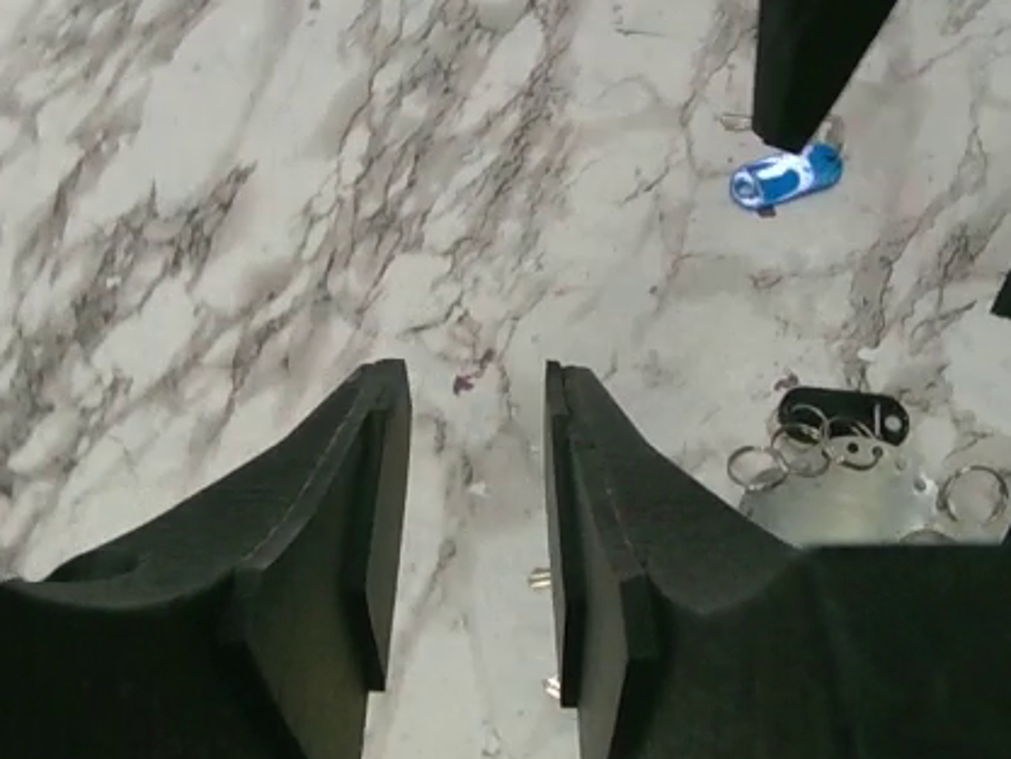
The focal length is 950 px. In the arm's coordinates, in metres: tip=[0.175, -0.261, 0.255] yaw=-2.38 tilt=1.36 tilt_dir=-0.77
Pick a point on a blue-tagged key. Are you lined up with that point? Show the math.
Blue-tagged key: pixel (772, 180)
Where the gripper would land, going straight down: (638, 606)
Offset right in the image ≈ 0.071 m
Offset up in the image ≈ 0.174 m
Image right, in the arm's axes = (cos(yaw), sin(yaw)) = (cos(-2.38), sin(-2.38)) = (-0.724, -0.690)
Image up, in the arm's axes = (-sin(yaw), cos(yaw)) = (0.690, -0.724)
Move = offset right * image right + offset up * image up = 0.071 * (-0.724, -0.690) + 0.174 * (0.690, -0.724) = (0.069, -0.175) m
New position = tip + move = (0.175, -0.261) + (0.069, -0.175) = (0.244, -0.436) m
Length of the move = sqrt(0.069^2 + (-0.175)^2) = 0.188 m
Lined up (within 0.02 m)? 0.188 >= 0.02, so no
